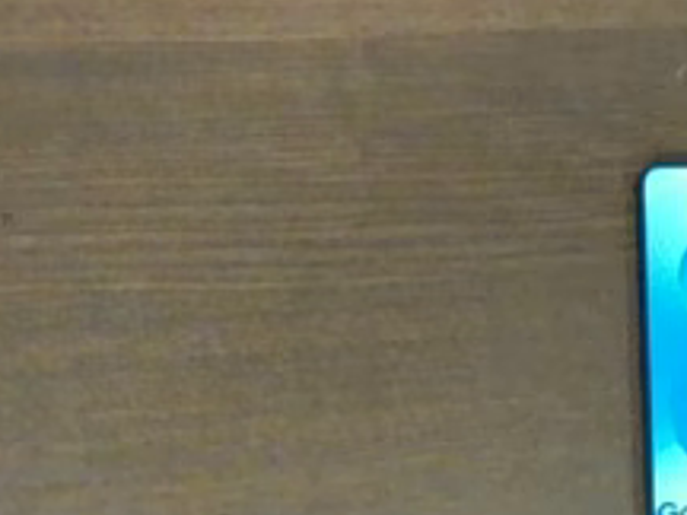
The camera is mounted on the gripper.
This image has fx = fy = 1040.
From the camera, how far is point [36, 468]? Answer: 41.8 centimetres
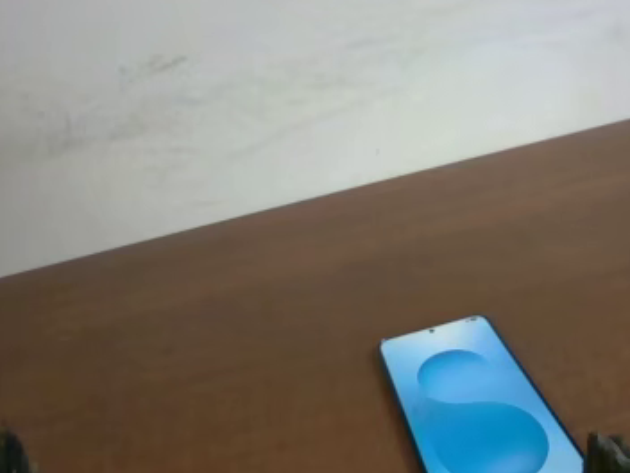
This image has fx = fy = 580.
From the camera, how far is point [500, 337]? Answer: 36.4 centimetres
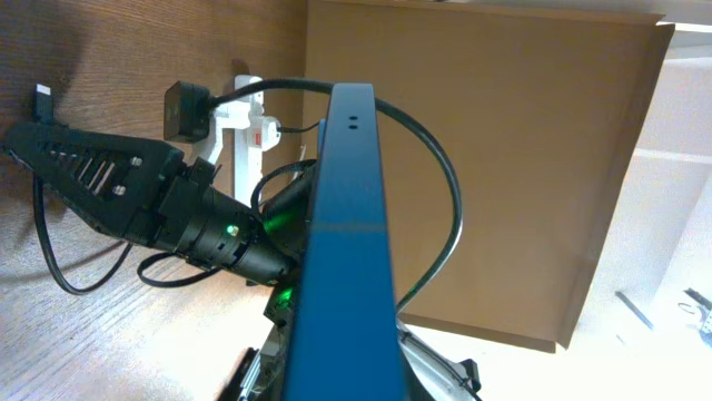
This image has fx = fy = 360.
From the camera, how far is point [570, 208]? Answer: 88.9 centimetres
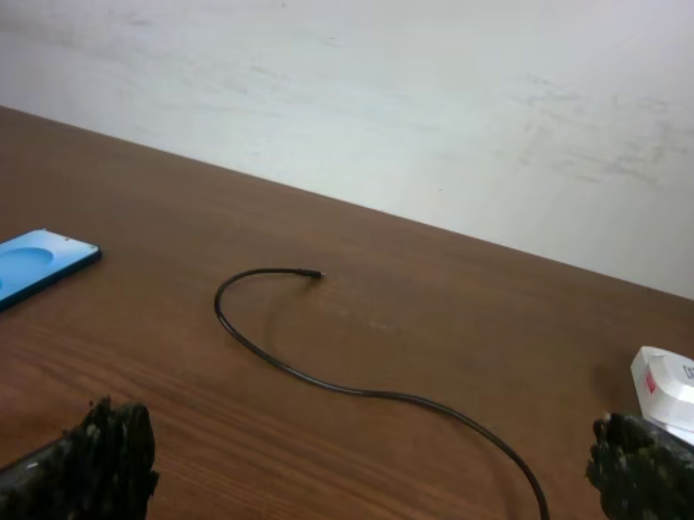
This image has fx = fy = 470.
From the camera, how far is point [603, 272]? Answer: 58.0 centimetres
